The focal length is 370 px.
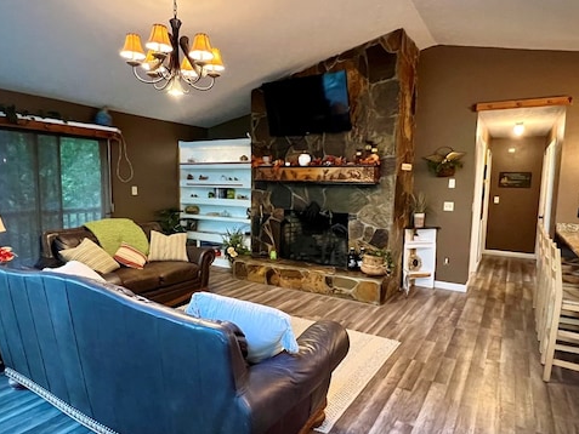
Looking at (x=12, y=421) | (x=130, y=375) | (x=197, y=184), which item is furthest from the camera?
(x=197, y=184)

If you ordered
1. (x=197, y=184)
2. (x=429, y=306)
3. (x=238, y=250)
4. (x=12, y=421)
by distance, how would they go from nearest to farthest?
(x=12, y=421), (x=429, y=306), (x=238, y=250), (x=197, y=184)

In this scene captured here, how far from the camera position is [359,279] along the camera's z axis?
4486 millimetres

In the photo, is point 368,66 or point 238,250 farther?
point 238,250

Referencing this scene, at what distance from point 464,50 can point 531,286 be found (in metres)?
3.36

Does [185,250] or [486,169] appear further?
[486,169]

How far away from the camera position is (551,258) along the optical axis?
295cm

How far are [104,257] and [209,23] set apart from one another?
2.58 m

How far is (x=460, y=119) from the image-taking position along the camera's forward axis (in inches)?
195

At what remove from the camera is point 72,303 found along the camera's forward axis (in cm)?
183

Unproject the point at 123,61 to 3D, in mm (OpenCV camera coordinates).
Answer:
(-1898, -1778, 4264)

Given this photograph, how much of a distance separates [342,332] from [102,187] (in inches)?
186

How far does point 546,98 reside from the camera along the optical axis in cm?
440

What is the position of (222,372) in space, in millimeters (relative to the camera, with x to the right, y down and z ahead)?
(-257, 600, 1415)

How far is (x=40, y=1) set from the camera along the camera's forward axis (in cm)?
304

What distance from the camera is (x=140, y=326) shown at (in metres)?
1.59

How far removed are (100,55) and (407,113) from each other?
3688 mm

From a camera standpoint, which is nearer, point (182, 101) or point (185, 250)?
point (185, 250)

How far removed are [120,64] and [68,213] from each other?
2.21m

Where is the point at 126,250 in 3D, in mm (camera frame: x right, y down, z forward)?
(-1776, 366, 4044)

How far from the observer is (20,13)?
10.3ft

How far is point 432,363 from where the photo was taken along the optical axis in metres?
3.02

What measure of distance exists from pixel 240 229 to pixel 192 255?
6.62 ft
